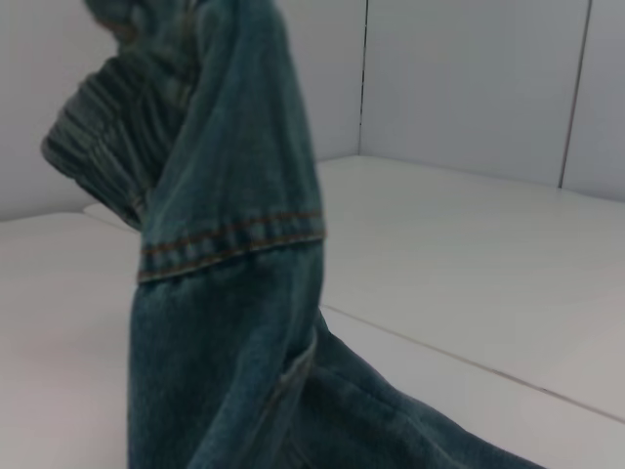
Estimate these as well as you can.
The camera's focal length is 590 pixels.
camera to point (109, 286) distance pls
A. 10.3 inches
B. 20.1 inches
B
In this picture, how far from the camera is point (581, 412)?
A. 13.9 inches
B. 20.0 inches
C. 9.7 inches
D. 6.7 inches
A
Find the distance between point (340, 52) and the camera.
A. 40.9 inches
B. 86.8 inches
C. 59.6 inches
A
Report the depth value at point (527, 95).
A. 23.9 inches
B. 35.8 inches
B
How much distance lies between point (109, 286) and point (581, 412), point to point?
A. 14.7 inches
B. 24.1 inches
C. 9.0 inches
A
